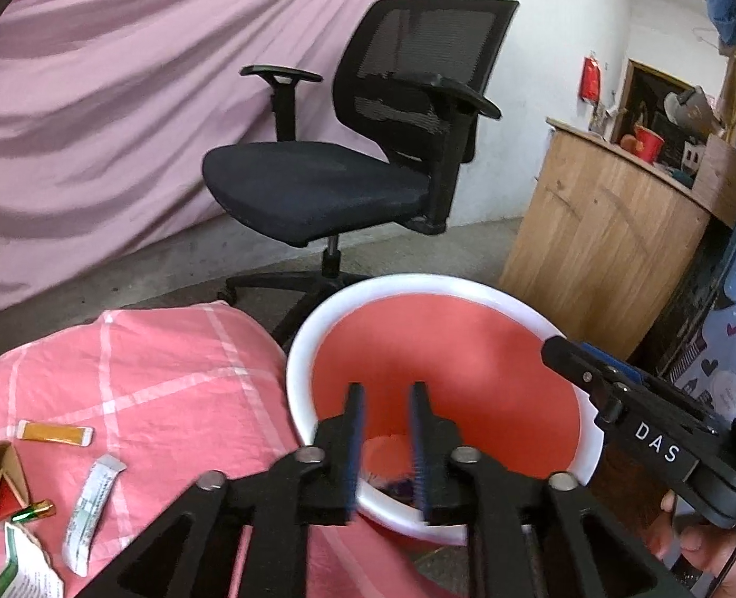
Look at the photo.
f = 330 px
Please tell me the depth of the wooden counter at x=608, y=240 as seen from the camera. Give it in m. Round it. 0.54 meters
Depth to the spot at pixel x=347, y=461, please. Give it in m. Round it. 0.08 meters
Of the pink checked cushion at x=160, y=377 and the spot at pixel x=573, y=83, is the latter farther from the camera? yes
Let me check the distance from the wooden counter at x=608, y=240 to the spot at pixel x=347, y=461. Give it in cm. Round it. 71 centimeters
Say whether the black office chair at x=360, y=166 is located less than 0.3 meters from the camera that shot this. no
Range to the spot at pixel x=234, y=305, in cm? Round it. 97 centimeters
